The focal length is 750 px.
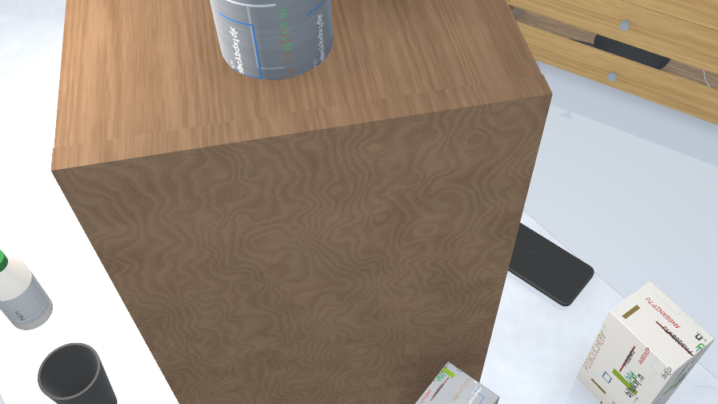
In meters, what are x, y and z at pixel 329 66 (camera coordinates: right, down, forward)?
(-0.019, -0.088, 0.484)

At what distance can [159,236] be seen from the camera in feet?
1.651

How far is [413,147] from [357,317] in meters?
0.216

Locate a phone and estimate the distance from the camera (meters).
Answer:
(548,267), 1.047 meters

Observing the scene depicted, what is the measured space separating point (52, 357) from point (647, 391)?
683 millimetres

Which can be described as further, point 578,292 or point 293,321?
point 578,292

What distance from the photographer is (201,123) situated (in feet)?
1.496

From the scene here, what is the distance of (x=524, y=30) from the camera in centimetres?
233.9

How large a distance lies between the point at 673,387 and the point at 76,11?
0.746 metres

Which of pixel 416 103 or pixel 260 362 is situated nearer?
pixel 416 103

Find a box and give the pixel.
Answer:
(643, 350)

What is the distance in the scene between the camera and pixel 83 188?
1.485 feet

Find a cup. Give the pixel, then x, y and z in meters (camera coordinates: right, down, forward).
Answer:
(75, 376), at (-0.350, 0.215, 0.921)

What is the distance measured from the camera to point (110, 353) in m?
0.992

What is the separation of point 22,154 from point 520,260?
80.7cm

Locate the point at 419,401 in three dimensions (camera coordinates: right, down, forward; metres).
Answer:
(0.057, 0.188, 0.703)

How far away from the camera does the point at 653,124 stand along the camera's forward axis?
2.235 meters

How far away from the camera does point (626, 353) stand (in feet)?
2.720

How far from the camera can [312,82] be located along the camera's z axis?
1.559 ft
